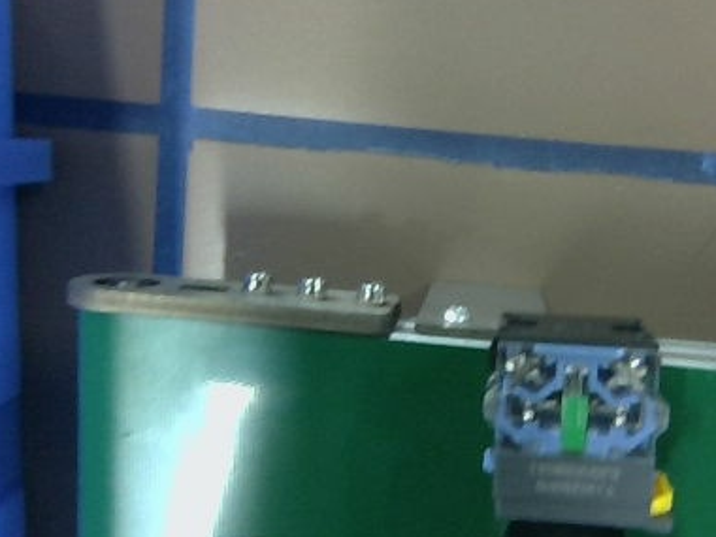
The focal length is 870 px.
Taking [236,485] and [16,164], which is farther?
[16,164]

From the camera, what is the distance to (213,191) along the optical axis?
0.926 ft

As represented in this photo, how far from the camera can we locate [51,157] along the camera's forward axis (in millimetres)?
289

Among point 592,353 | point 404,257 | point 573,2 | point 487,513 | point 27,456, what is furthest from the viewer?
point 27,456

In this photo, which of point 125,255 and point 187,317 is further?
point 125,255

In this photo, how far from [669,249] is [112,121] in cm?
17.9

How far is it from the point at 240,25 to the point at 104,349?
0.368ft

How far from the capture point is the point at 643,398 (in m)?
0.184

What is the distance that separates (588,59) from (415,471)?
13.2 cm

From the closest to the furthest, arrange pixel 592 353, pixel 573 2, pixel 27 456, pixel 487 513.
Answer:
pixel 592 353, pixel 487 513, pixel 573 2, pixel 27 456

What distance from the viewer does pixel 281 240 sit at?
28.1 centimetres

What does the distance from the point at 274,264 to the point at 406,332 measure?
0.084 metres

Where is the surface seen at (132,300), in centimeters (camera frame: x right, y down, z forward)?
(-5.4, 0.8, 21.6)

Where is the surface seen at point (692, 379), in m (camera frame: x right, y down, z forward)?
(0.076, 0.026, 0.195)

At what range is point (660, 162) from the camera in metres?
0.256

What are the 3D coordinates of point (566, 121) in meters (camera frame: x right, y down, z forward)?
(0.063, -0.044, 0.259)

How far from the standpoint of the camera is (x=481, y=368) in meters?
0.203

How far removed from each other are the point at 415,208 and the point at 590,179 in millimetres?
55

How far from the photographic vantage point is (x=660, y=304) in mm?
262

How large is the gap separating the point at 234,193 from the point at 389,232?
51 mm

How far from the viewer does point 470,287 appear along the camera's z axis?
10.24 inches

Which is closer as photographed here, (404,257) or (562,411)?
(562,411)

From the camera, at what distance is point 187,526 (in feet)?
0.727
